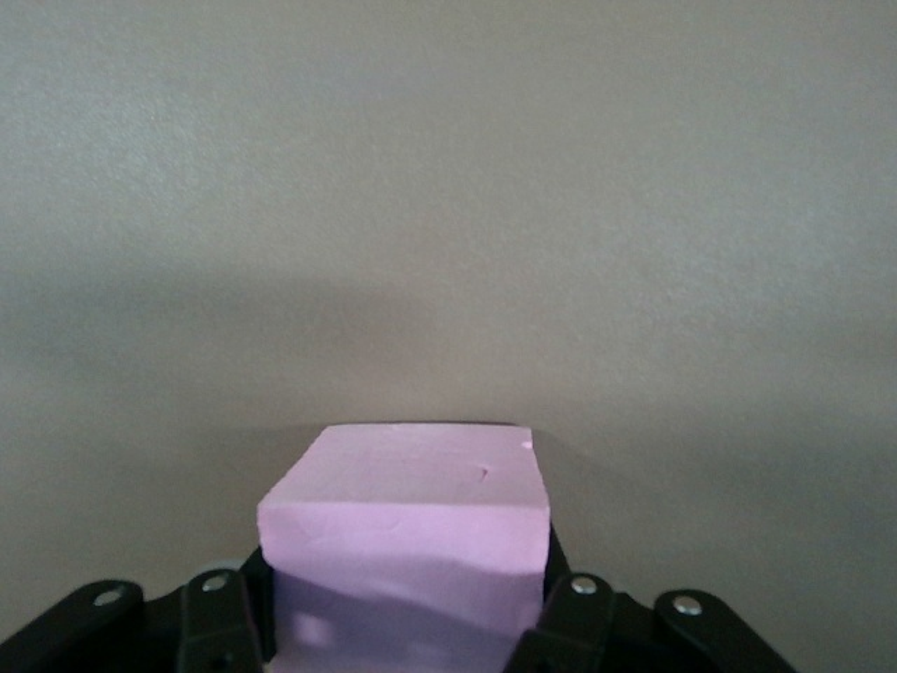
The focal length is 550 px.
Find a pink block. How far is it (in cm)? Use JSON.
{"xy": [402, 532], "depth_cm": 11.4}
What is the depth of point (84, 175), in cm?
16.6
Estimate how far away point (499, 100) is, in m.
0.16
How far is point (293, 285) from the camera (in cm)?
16.9
